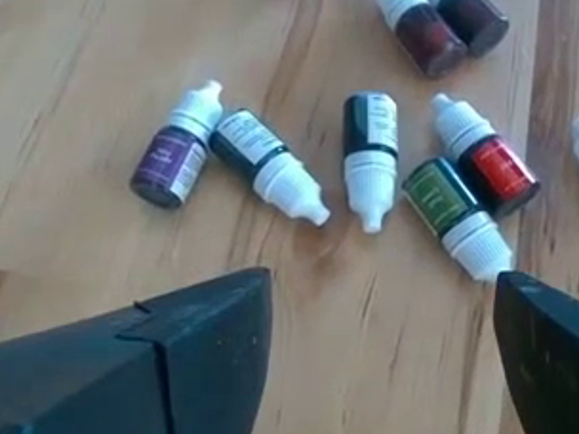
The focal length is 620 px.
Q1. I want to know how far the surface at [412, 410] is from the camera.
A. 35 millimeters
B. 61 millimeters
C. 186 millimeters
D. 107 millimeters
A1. C. 186 millimeters

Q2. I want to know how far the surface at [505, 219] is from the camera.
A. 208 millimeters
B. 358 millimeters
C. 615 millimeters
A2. A. 208 millimeters

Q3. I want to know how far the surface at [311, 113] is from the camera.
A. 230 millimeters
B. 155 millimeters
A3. A. 230 millimeters

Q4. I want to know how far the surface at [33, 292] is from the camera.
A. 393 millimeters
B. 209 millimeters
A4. B. 209 millimeters

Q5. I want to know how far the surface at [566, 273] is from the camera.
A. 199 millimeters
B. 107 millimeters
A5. A. 199 millimeters

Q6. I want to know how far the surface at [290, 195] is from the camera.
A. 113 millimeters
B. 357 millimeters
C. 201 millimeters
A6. C. 201 millimeters

